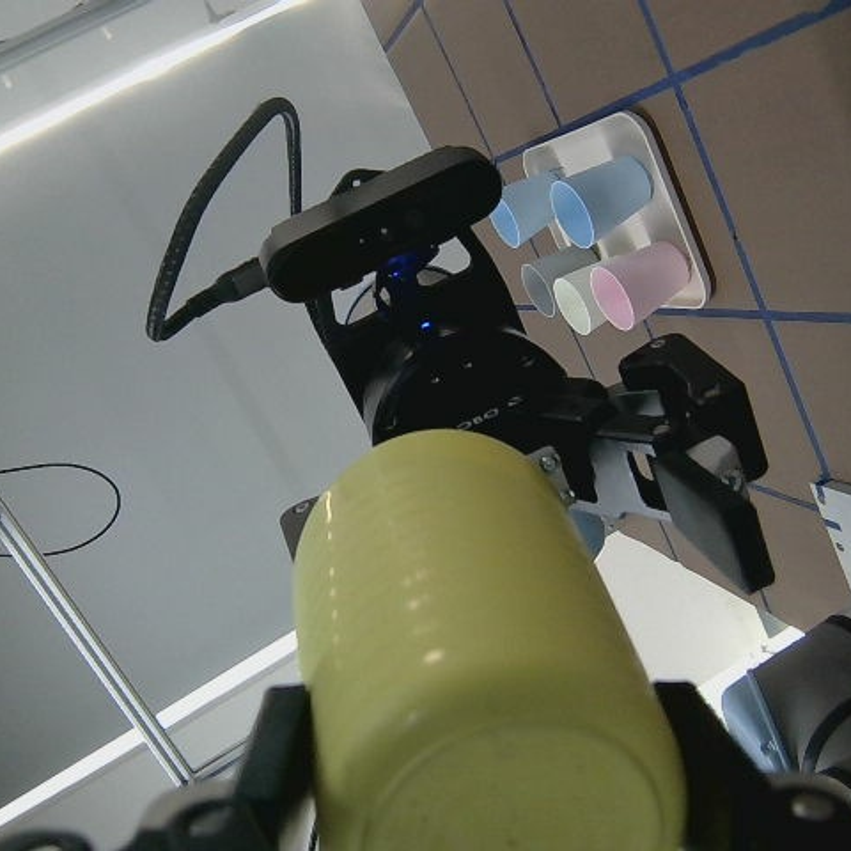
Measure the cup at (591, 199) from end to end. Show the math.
Physical span ~ 9.9 cm
Opposite edges: (559, 223), (640, 165)
Apparent span = sqrt((640 - 559)**2 + (223 - 165)**2) = 100 px
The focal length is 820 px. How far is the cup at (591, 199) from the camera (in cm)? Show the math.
Distance = focal length * physical span / apparent span = 820 * 9.9 / 100 = 81.2 cm
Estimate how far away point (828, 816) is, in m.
0.10
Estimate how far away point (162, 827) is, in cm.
10.7
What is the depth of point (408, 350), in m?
0.28
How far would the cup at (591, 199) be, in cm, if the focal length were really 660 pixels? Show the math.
Distance = focal length * physical span / apparent span = 660 * 9.9 / 100 = 65.3 cm
